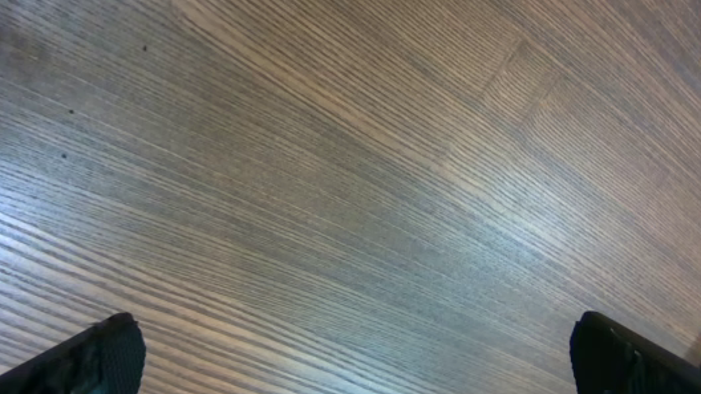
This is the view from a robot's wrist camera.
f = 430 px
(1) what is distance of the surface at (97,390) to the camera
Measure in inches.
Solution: Its depth is about 3.2 in.
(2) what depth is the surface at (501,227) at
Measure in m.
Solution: Somewhere near 0.287 m.
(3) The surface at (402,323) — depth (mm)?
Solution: The camera is 294 mm from the surface at (402,323).
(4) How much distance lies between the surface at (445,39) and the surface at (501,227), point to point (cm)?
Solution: Looks like 13.0 cm.
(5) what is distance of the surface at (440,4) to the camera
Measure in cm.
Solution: It's about 22.5 cm away.
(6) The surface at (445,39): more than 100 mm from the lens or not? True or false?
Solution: true
